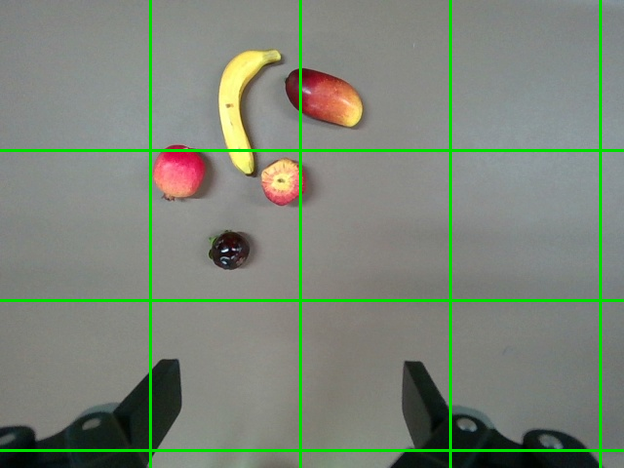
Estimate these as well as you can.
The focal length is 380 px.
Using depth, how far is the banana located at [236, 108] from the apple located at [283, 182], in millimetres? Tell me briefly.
Close to 135 mm.
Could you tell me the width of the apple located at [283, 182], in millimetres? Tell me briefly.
Close to 66 mm.
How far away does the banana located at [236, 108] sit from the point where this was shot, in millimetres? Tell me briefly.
Maybe 568 mm.
